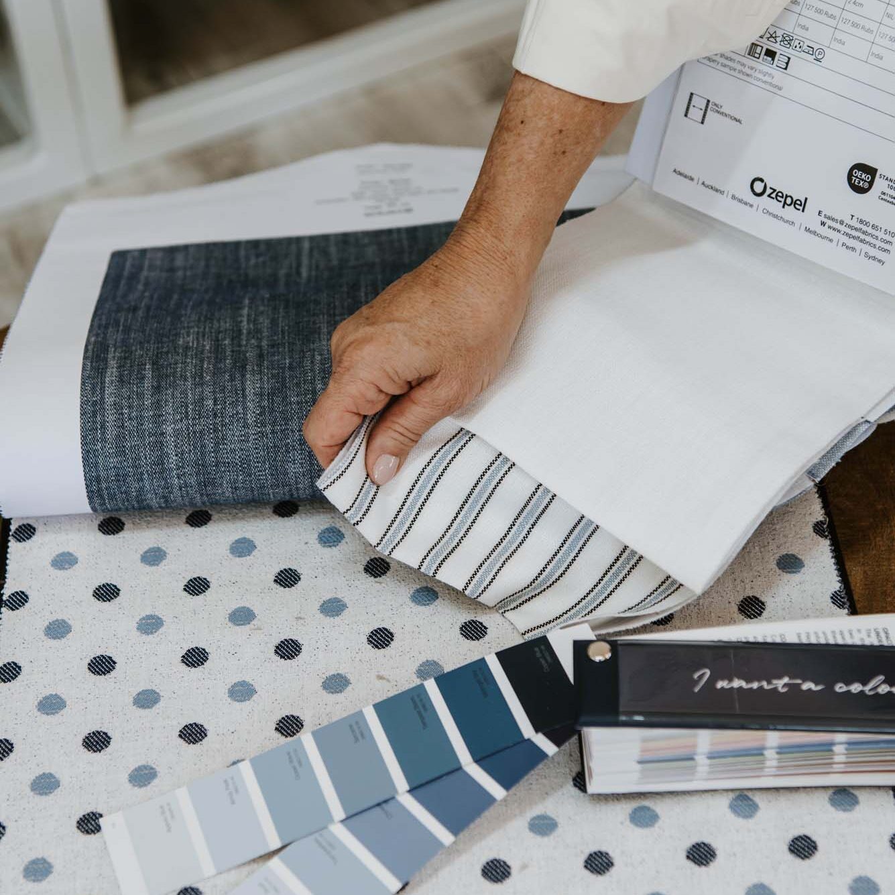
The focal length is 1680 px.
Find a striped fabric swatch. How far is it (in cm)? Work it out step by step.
Pixel: (497, 535)
Edge pixels: (334, 462), (672, 611)
Apparent span = sqrt((672 - 334)^2 + (611 - 462)^2) = 369 px
Real span ≈ 22.2 cm
Distance = focal length * real span / apparent span = 1680 * 22.2 / 369 = 101.1 cm
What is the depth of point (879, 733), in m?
0.886
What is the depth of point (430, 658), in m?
0.996
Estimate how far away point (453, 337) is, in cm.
98.2
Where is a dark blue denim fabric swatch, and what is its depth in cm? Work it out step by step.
Pixel: (220, 363)
Edge pixels: (88, 484), (564, 216)
Apparent span = sqrt((564 - 88)^2 + (484 - 216)^2) = 546 px
Real span ≈ 34.8 cm
Distance = focal length * real span / apparent span = 1680 * 34.8 / 546 = 107.1 cm
